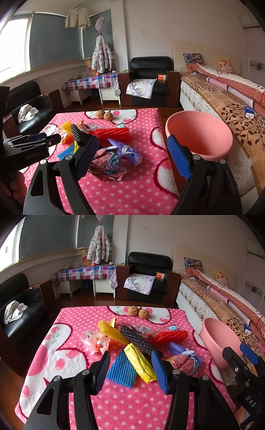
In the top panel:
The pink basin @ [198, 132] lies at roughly 339 millimeters from the camera.
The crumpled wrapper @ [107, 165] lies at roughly 167 millimeters from the camera.
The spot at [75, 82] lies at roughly 1715 millimeters from the camera.
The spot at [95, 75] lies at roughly 1792 millimeters from the camera.
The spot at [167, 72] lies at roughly 1283 millimeters from the camera.
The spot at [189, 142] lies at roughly 370 millimeters from the camera.
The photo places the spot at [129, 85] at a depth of 1483 millimeters.
